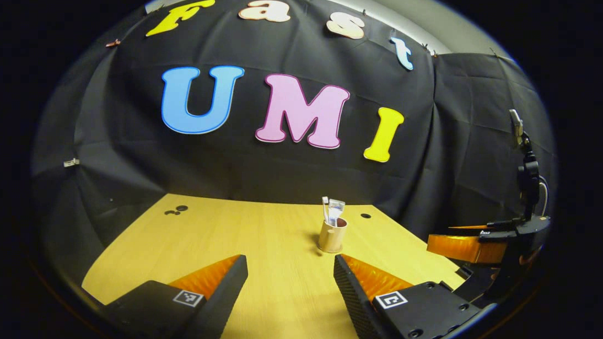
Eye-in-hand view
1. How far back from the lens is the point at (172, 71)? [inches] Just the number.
17.9
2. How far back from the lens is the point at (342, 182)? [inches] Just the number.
33.1
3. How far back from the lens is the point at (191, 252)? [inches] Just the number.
13.8
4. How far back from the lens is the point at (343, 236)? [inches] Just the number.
18.8
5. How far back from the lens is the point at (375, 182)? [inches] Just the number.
34.7
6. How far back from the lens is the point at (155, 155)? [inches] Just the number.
22.1
